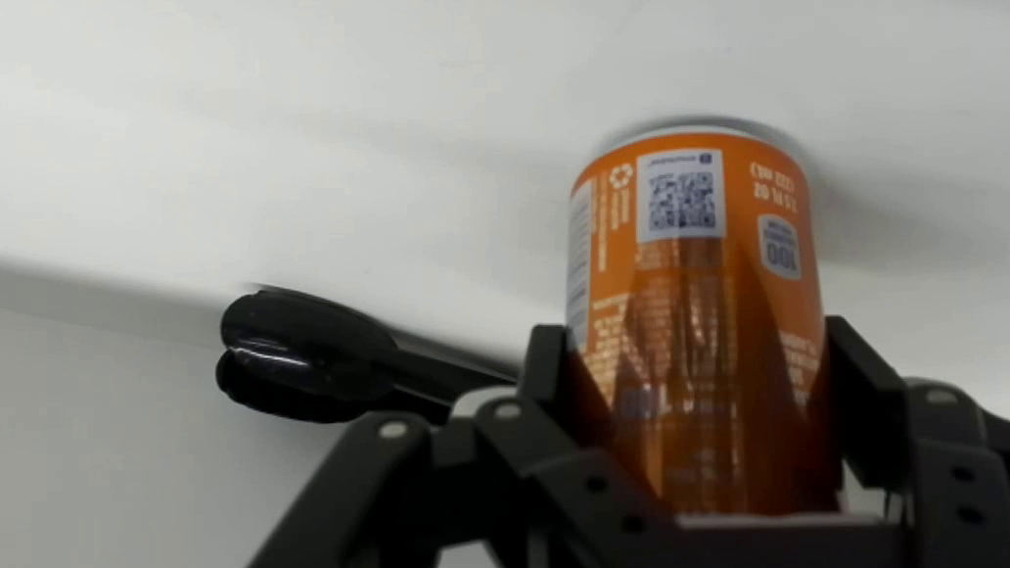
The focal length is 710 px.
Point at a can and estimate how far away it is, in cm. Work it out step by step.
Pixel: (693, 298)
Edges: (570, 337), (822, 308)
Size in the image = √((822 - 570)² + (337 - 308)²) = 254 px
Real size ≈ 5.2 cm
Distance = focal length · real size / size in the image = 710 · 5.2 / 254 = 14.5 cm
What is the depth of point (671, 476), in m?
0.124
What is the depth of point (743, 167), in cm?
15.0
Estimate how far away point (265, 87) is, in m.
0.178
